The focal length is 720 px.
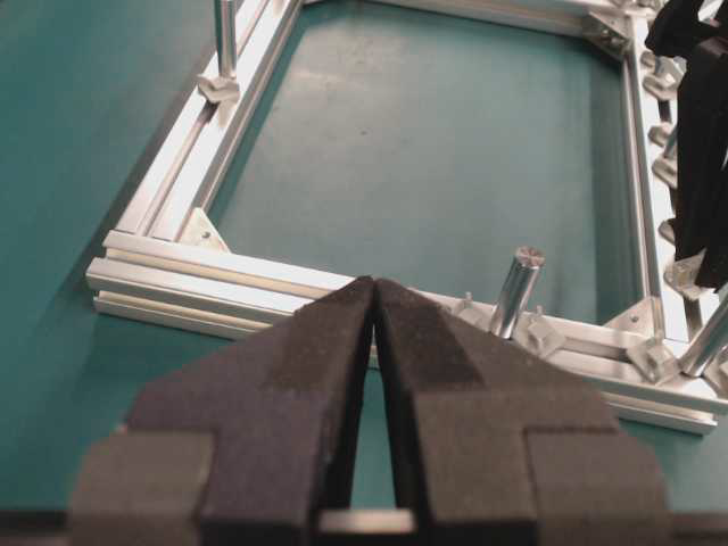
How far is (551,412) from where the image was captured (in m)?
0.078

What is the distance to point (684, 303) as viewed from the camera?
14.45 inches

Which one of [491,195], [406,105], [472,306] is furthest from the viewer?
[406,105]

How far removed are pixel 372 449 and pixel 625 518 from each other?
260 mm

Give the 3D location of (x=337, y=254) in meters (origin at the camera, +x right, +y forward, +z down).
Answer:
(-0.008, 0.394, -0.008)

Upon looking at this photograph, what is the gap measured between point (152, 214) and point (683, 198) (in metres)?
0.251

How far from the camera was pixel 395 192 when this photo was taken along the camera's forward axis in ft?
1.409

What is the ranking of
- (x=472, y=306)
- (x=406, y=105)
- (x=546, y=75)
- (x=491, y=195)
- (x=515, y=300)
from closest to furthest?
(x=515, y=300)
(x=472, y=306)
(x=491, y=195)
(x=406, y=105)
(x=546, y=75)

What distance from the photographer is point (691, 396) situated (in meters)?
0.325

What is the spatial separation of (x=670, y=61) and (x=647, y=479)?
1.540 ft

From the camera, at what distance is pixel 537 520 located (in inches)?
2.62

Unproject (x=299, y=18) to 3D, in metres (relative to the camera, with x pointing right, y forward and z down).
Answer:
(-0.039, 0.548, -0.189)

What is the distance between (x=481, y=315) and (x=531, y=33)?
308 millimetres

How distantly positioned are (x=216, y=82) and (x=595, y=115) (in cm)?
25.7

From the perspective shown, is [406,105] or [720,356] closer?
[720,356]

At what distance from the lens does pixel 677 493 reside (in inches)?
12.50

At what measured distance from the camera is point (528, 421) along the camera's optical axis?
7.7cm

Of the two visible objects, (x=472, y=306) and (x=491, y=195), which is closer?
(x=472, y=306)

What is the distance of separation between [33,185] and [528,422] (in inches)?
15.48

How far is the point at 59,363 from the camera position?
33.6cm

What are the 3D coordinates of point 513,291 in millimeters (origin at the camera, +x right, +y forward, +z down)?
(70, 311, 10)

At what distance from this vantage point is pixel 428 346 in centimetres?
10.2

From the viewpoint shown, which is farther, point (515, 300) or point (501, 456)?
point (515, 300)
